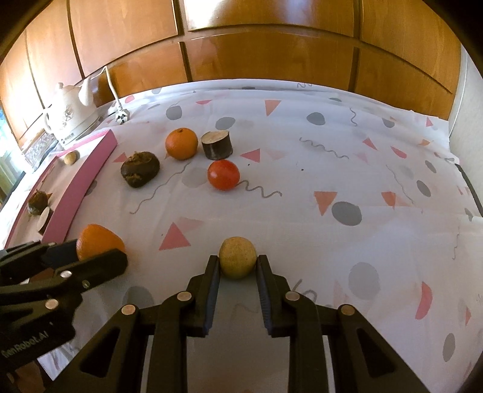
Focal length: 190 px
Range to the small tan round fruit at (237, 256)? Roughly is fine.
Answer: The small tan round fruit at (237, 256) appears at a camera distance of 11 cm.
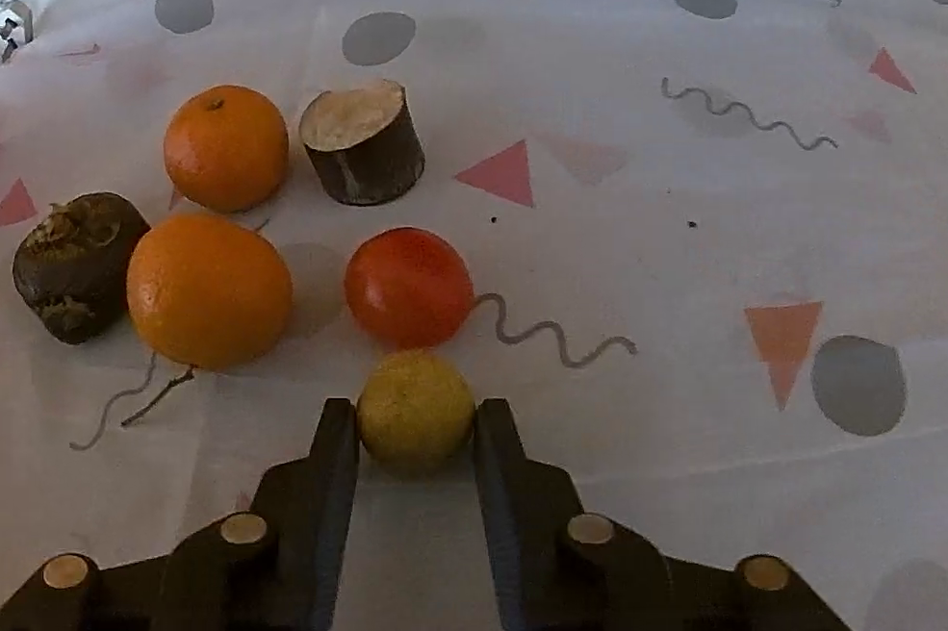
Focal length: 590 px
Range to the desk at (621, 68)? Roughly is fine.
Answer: The desk at (621, 68) appears at a camera distance of 20 cm.
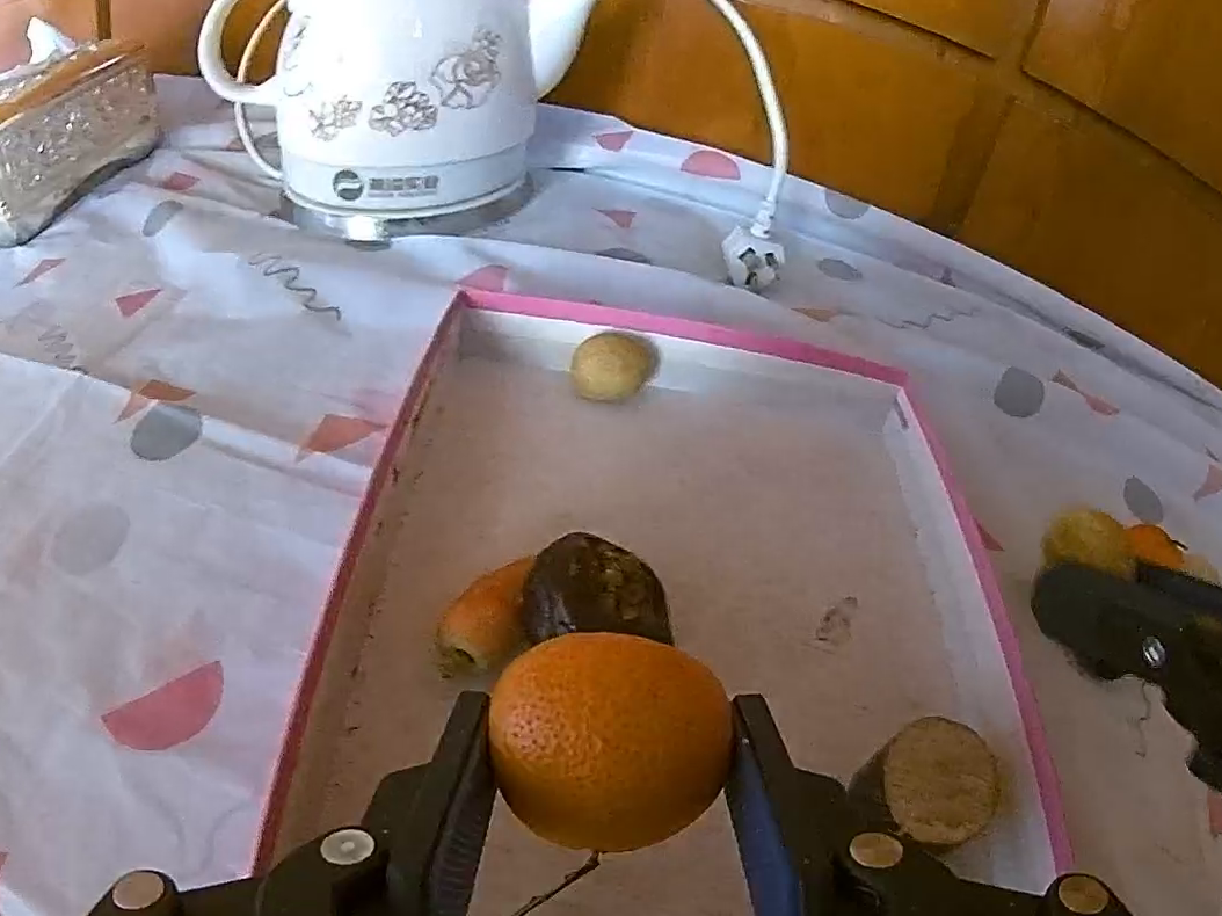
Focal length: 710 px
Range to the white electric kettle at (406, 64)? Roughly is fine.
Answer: The white electric kettle at (406, 64) appears at a camera distance of 28 cm.
